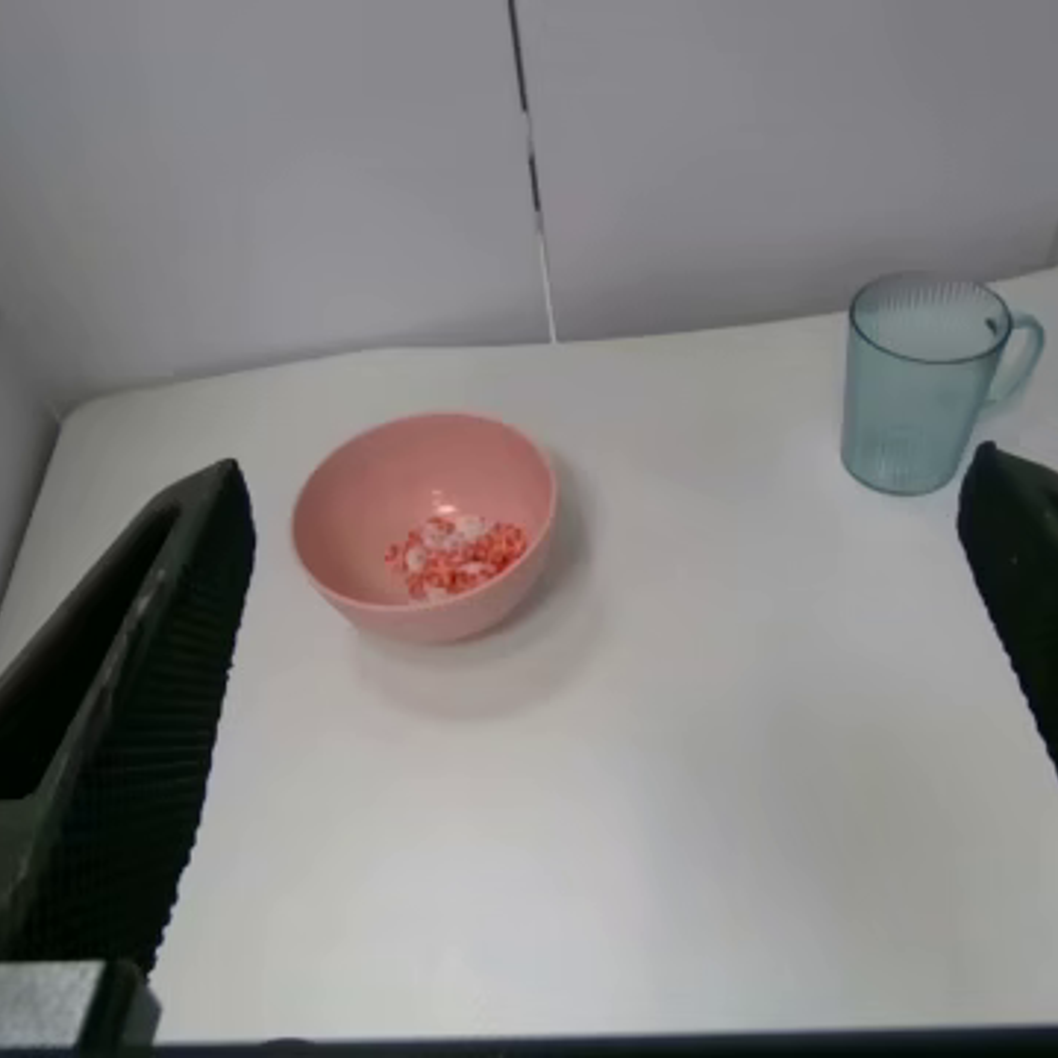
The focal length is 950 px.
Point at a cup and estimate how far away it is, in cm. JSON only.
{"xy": [933, 368], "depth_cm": 49.0}
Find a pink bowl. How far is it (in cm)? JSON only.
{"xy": [436, 465], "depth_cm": 58.5}
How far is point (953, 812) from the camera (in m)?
0.440
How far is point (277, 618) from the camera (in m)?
0.576
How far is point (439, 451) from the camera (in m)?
0.580
